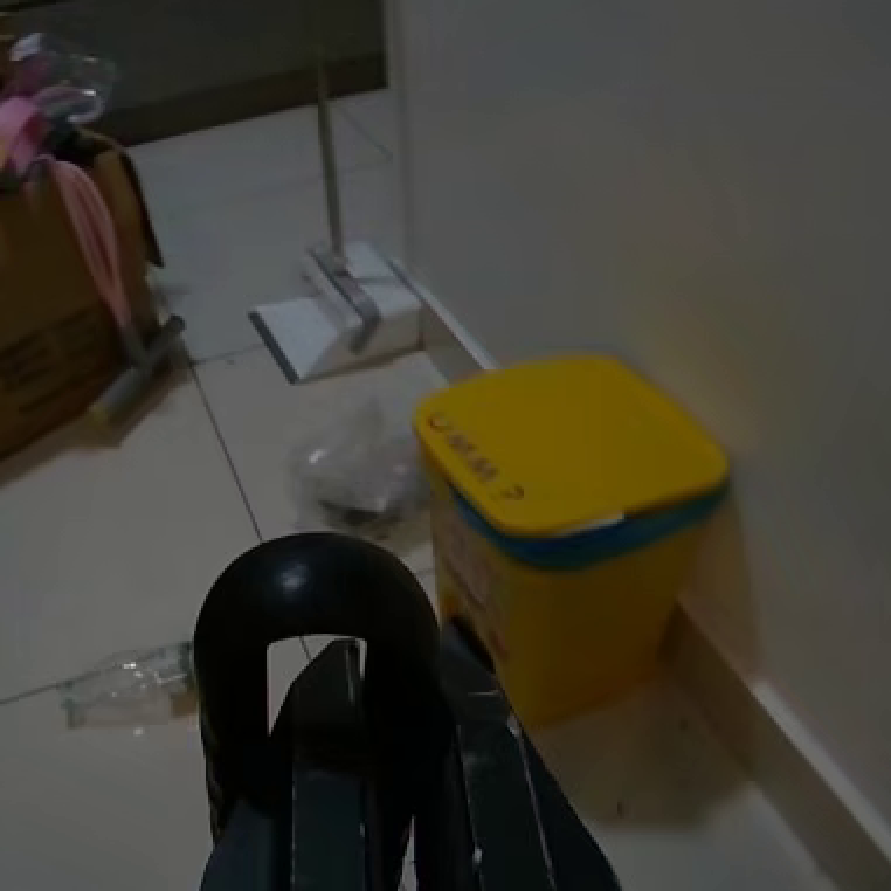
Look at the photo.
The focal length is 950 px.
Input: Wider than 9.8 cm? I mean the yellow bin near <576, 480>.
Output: yes
